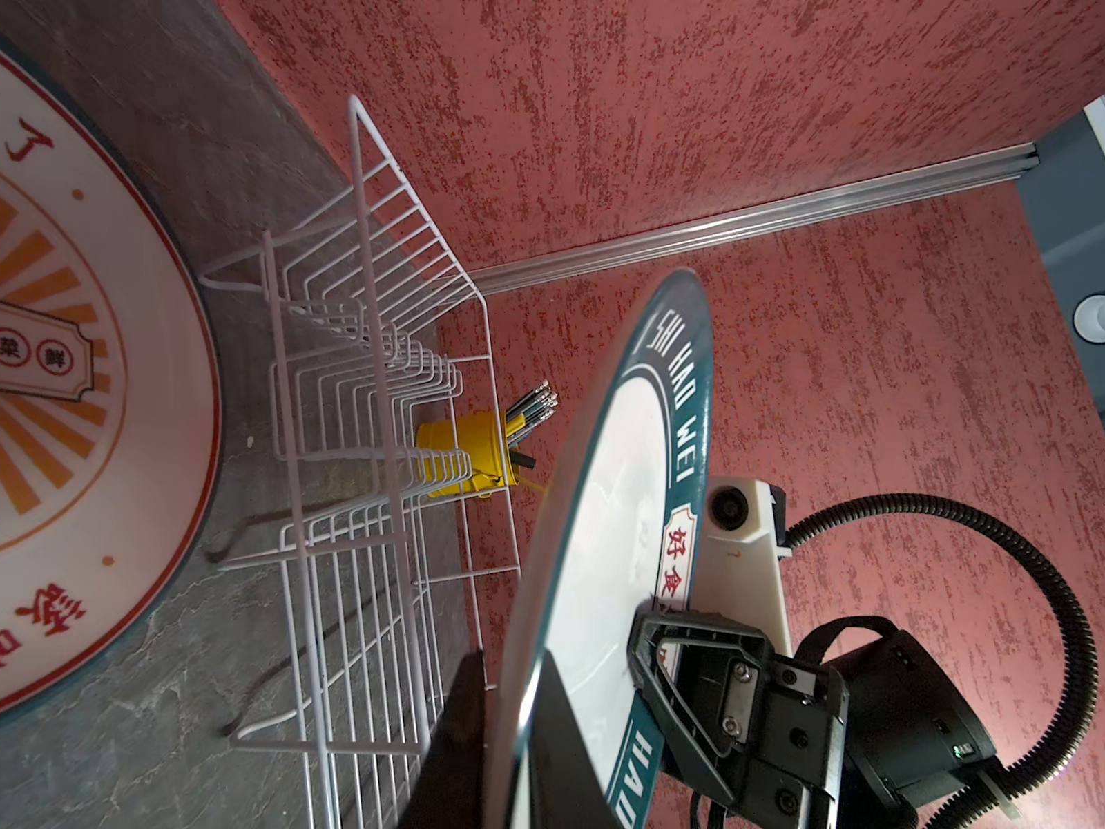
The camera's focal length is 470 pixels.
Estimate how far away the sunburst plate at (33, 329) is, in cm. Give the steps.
Actual size ≈ 19.3 cm
Edge pixels: (33, 79), (33, 696)
Apparent size = 696 - 79 = 617 px
Distance from the camera = focal length · actual size / apparent size = 470 · 19.3 / 617 = 14.7 cm
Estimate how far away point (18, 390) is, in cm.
16.1
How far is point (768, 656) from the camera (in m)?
0.202
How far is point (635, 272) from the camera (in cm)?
80.0
